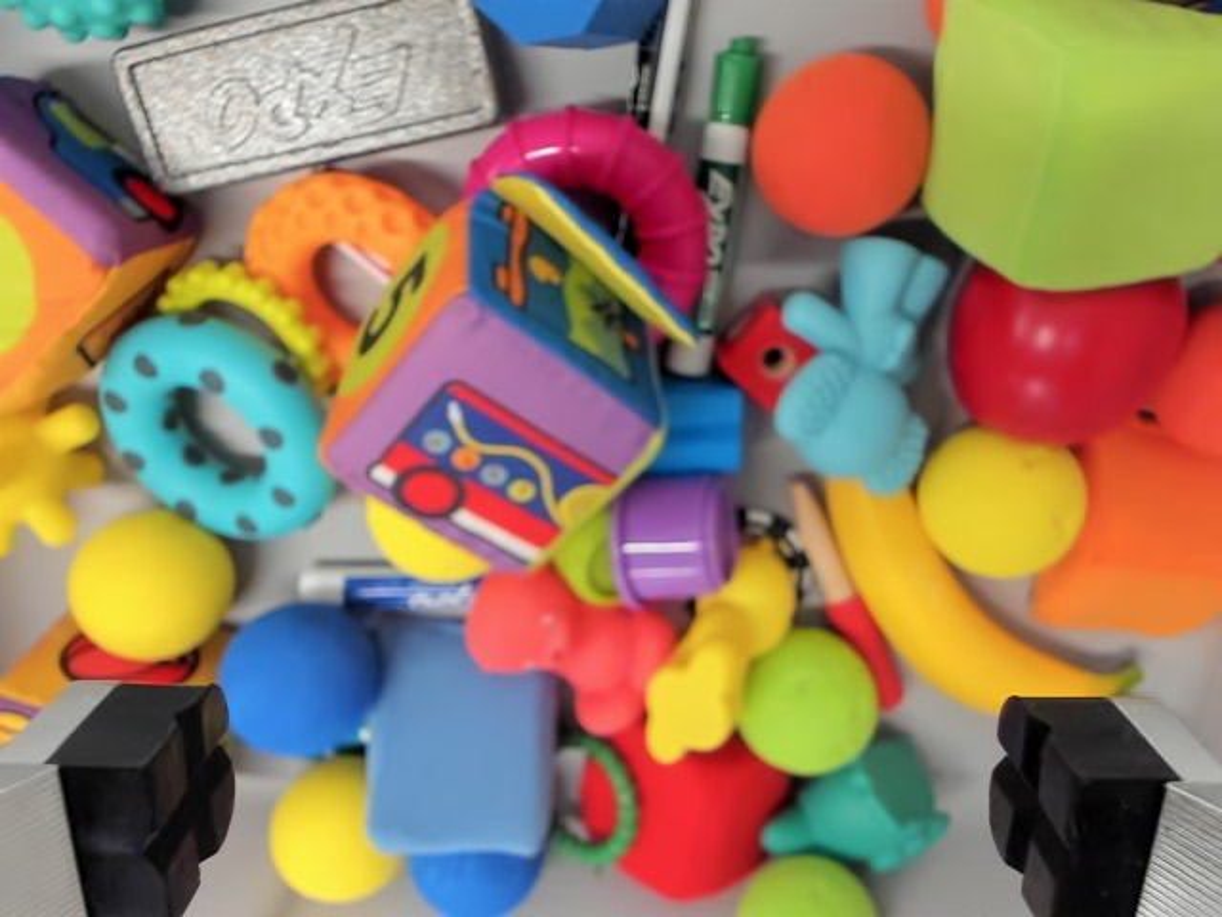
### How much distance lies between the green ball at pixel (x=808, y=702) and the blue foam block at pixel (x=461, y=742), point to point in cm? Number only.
14.6

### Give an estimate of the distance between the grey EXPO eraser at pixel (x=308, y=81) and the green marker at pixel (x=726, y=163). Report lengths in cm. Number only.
15.1

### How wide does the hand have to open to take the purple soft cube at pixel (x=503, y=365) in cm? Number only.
10.2

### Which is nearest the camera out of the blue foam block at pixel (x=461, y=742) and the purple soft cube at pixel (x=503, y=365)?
purple soft cube

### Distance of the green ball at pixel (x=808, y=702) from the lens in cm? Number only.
39.4

